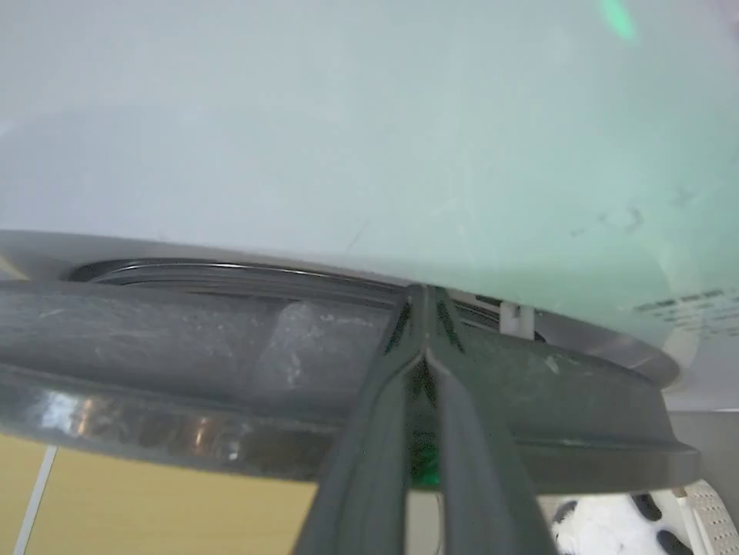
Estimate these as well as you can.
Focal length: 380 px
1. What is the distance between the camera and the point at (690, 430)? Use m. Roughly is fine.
0.43 m
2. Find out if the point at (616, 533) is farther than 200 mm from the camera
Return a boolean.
true
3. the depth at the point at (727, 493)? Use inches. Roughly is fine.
15 in
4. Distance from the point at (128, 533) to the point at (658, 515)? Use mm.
563 mm
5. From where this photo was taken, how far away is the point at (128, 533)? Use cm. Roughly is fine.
43 cm
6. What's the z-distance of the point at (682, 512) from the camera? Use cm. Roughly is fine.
33 cm
